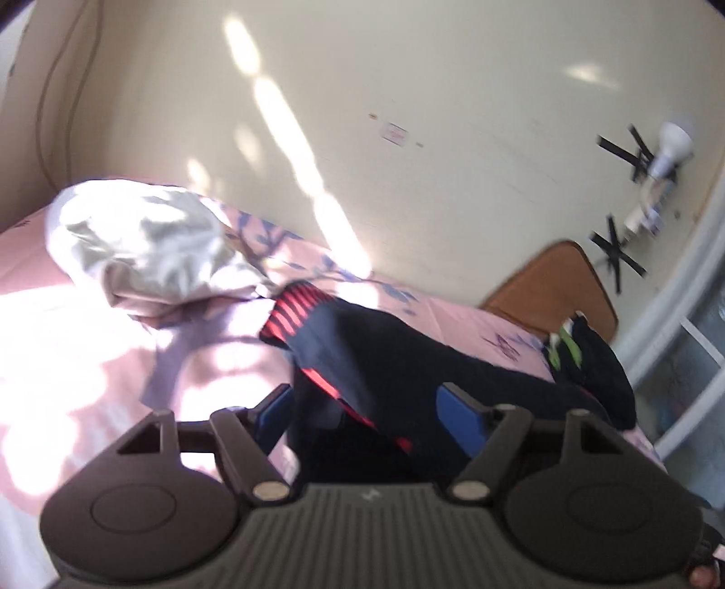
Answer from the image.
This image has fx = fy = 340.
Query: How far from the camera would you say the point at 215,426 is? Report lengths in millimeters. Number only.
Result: 83
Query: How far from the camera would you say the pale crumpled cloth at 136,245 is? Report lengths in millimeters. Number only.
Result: 254
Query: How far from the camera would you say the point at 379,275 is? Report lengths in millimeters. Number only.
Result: 539
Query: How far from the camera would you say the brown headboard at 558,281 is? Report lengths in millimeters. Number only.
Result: 563
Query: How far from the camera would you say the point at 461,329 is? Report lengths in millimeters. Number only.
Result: 508
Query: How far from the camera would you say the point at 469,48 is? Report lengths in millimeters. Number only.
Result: 358
